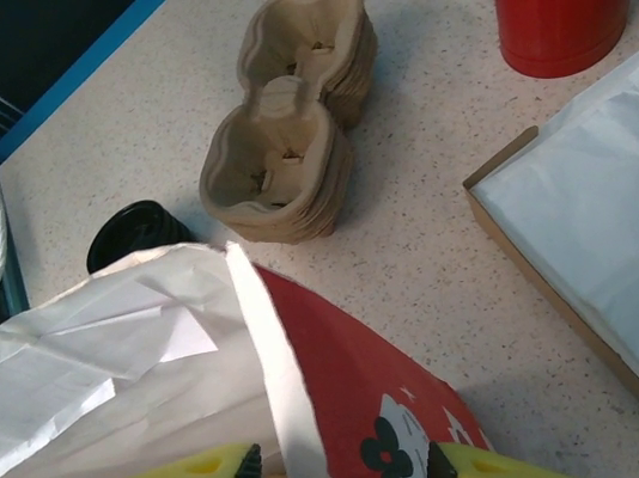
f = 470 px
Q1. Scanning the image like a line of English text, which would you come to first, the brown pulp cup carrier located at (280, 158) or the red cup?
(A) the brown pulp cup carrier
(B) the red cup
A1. (A) the brown pulp cup carrier

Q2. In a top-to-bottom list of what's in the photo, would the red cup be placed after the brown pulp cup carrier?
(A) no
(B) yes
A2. (A) no

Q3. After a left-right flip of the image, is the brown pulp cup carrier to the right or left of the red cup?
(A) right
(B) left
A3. (A) right

